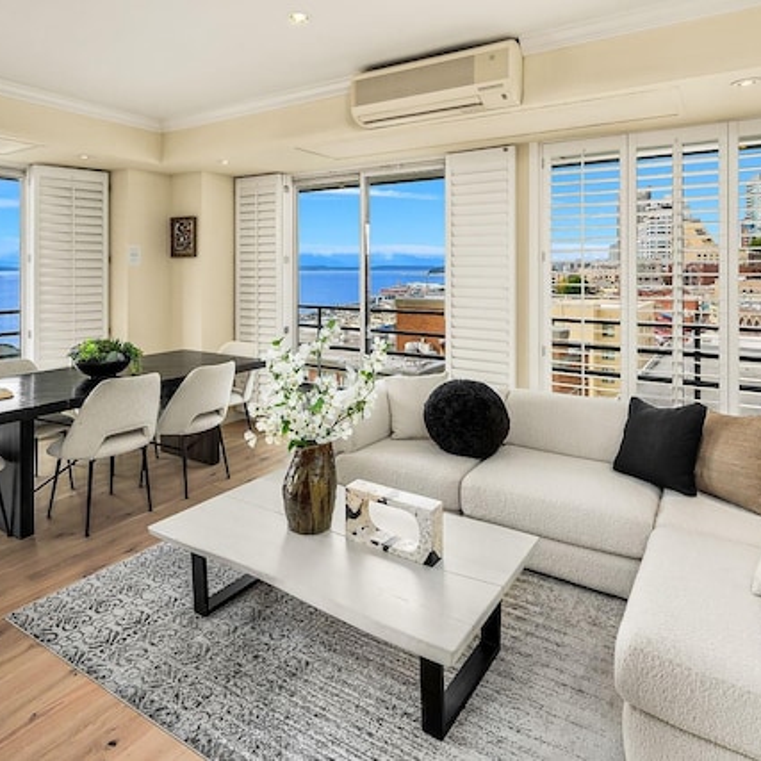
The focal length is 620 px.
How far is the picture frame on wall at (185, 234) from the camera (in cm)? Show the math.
Endpoints: (183, 216), (183, 258)
True span ≈ 37.4 cm
Span in the image = 258 − 216 = 42 px
Distance = focal length × true span / span in the image = 620 × 37.4 / 42 = 552.1 cm
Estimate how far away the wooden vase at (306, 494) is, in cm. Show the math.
Endpoints: (309, 444), (309, 535)
True span ≈ 33.1 cm
Span in the image = 535 − 444 = 91 px
Distance = focal length × true span / span in the image = 620 × 33.1 / 91 = 225.5 cm
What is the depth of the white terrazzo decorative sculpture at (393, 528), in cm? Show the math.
Endpoints: (344, 508), (443, 536)
True span ≈ 35.4 cm
Span in the image = √((443 − 344)² + (536 − 508)²) = 103 px
Distance = focal length × true span / span in the image = 620 × 35.4 / 103 = 213.1 cm
